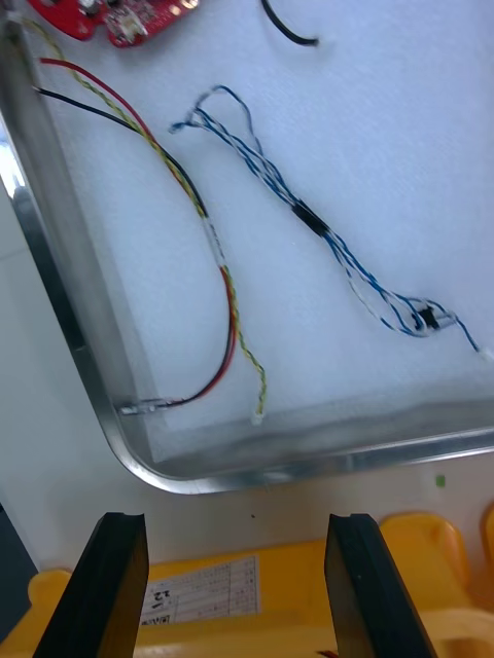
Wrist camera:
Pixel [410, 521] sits 230mm from the camera.
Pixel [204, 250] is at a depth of 200mm.
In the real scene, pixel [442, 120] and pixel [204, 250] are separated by 118mm, point to point.
